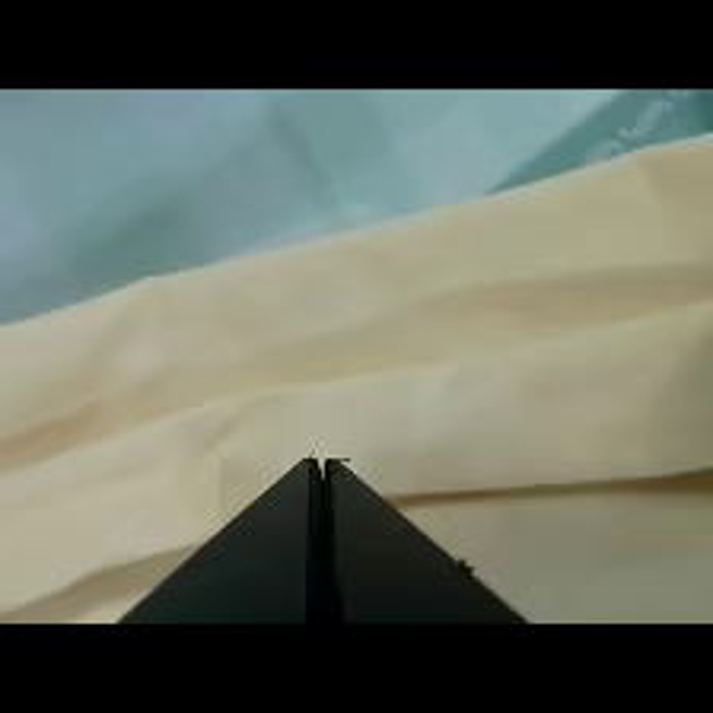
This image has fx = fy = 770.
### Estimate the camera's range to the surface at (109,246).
23.9 cm

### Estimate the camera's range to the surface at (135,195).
24.2 cm

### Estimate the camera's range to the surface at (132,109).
24.1 cm

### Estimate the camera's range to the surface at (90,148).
23.7 cm

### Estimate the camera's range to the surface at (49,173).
23.2 cm

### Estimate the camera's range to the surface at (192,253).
25.0 cm

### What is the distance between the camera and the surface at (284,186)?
26.3 cm

